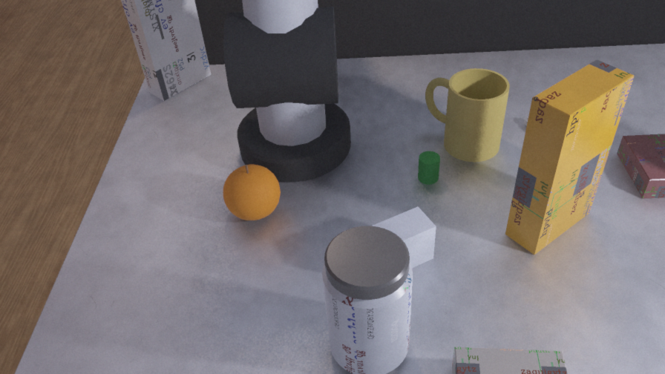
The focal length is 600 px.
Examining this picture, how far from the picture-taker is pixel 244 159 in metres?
0.72

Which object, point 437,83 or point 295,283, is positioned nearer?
point 295,283

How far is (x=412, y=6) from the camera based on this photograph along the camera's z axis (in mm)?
1212

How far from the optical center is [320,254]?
2.043 feet

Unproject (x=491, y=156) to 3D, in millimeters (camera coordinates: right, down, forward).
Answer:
(192, -36, 720)

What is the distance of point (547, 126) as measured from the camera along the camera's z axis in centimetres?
51.4

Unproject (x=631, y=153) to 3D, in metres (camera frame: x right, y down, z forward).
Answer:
(0.337, -0.038, 0.674)

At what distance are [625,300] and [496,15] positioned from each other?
0.81m

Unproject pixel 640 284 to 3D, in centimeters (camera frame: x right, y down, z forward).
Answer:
(29.4, 9.3, 57.1)

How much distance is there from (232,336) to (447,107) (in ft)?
1.17

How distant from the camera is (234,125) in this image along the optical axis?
80.0 centimetres

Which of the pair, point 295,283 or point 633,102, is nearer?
point 295,283

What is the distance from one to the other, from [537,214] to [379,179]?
0.639 ft

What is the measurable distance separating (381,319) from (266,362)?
0.14 metres

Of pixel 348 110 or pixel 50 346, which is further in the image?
pixel 348 110

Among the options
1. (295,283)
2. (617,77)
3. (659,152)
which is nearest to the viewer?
(617,77)

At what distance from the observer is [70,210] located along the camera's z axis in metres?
1.81

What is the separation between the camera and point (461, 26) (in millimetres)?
1241

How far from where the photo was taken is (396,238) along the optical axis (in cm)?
46.8

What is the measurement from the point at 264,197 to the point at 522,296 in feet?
0.91

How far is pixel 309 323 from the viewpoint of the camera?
1.838 feet

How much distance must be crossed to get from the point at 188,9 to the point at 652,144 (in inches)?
23.96

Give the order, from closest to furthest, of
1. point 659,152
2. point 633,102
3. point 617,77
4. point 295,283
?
point 617,77, point 295,283, point 659,152, point 633,102
